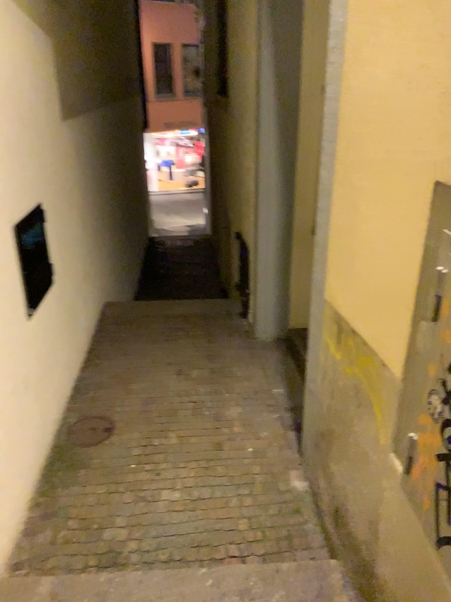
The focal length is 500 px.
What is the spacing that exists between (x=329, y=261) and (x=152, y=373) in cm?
190

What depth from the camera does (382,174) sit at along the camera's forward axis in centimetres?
149

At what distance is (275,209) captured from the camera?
12.3 feet

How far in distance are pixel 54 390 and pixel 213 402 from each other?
1016mm

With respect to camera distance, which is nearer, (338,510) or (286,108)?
(338,510)

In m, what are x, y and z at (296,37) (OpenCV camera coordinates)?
(0.47, -1.67, 3.26)

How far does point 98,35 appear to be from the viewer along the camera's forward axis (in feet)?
15.0

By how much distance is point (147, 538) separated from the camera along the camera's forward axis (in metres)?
2.31

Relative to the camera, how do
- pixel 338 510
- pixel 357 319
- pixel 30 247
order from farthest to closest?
1. pixel 30 247
2. pixel 338 510
3. pixel 357 319

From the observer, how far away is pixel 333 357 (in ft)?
6.98

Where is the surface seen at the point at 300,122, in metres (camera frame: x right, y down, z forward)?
(0.52, -1.19, 3.45)

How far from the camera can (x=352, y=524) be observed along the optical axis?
1.87 m

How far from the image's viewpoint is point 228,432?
3.02 m

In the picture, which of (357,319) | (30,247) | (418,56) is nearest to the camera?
(418,56)

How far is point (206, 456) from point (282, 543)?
2.36ft

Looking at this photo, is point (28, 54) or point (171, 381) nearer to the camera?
point (28, 54)

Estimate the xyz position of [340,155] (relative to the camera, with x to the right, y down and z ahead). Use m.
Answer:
(0.45, -0.54, 1.96)

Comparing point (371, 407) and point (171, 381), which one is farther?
point (171, 381)

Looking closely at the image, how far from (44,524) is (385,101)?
7.64 ft

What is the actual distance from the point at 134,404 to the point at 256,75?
2.51 metres

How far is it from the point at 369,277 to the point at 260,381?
201cm

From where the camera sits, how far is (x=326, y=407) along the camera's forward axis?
2270 mm

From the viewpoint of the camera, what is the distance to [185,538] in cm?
230
